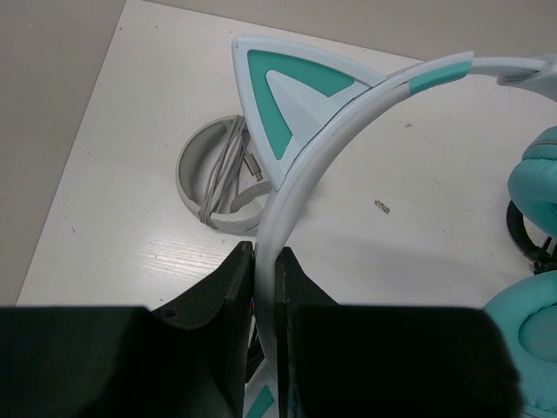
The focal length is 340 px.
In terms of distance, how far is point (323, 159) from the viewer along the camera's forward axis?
0.123 m

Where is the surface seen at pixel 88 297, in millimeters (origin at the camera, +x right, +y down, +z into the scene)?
(-295, 132, 526)

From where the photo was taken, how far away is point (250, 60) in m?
0.118

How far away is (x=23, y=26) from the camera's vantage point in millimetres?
433

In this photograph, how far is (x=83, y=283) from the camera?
20.86 inches

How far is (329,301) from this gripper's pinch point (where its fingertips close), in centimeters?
6.9

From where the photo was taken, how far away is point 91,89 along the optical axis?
600 mm

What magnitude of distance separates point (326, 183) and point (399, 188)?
0.423ft

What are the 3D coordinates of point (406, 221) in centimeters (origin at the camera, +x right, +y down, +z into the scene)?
(21.9, 1.6, 58.8)

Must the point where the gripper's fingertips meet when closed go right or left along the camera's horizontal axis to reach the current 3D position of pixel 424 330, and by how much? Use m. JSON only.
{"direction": "right", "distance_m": 0.020}

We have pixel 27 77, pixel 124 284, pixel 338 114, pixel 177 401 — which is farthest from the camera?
pixel 124 284

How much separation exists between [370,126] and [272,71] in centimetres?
54.2

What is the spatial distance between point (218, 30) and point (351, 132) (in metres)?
0.629

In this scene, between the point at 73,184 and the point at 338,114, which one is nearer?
the point at 338,114

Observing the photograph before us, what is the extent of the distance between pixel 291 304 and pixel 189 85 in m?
0.614

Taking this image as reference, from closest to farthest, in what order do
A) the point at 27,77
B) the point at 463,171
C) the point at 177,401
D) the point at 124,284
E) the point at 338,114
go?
the point at 177,401 → the point at 338,114 → the point at 27,77 → the point at 124,284 → the point at 463,171

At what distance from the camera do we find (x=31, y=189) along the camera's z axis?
0.504 m

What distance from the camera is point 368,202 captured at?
591 mm

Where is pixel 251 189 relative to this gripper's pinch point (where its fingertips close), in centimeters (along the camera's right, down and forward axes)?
(-3.2, -4.9, 34.3)

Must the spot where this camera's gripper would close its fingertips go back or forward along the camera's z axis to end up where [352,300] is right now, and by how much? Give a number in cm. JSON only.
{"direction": "forward", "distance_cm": 40.3}

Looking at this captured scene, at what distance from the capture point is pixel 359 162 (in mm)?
606

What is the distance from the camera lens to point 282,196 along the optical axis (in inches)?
5.02

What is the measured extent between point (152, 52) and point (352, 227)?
48.2 centimetres

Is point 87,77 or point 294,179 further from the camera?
point 87,77

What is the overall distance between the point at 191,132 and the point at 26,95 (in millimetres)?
235

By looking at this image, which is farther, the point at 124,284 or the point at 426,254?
the point at 426,254

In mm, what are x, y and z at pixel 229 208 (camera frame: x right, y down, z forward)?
(-79, -6, 549)
